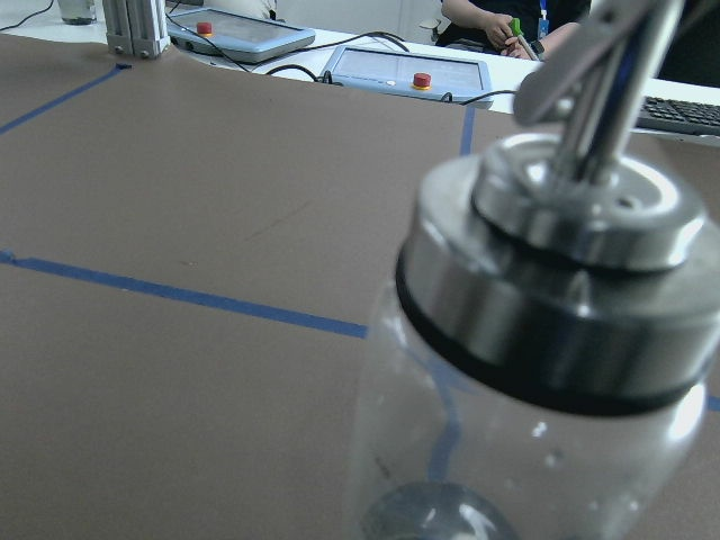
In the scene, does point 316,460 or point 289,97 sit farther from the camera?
point 289,97

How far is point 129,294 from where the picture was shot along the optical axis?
0.987 feet

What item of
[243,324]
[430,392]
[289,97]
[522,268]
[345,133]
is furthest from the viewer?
[289,97]

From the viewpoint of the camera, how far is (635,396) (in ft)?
0.256

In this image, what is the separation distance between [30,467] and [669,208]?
0.244 meters

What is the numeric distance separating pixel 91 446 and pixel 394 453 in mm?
172

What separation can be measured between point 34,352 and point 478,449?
24.8 cm

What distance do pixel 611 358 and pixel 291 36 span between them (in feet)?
3.652

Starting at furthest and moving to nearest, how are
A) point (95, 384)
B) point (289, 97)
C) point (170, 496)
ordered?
point (289, 97), point (95, 384), point (170, 496)

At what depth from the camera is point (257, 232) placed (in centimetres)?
36.4

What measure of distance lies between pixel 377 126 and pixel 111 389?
0.380 m

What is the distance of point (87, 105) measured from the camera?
510 millimetres

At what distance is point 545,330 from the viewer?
0.237 ft

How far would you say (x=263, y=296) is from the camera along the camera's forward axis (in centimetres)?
31.1

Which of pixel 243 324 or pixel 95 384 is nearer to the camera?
pixel 95 384

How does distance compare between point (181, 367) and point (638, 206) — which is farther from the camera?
point (181, 367)

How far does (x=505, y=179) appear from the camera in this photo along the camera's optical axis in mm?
79

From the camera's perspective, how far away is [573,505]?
100 millimetres

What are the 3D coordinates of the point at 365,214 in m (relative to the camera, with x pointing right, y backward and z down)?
(0.003, -0.397, -0.041)

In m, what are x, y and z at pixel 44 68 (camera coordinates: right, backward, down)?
(-0.354, -0.580, -0.224)

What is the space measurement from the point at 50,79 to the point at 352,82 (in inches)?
18.16

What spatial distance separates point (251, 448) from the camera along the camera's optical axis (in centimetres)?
23.0

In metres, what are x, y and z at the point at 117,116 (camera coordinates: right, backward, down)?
(-0.232, -0.495, -0.145)
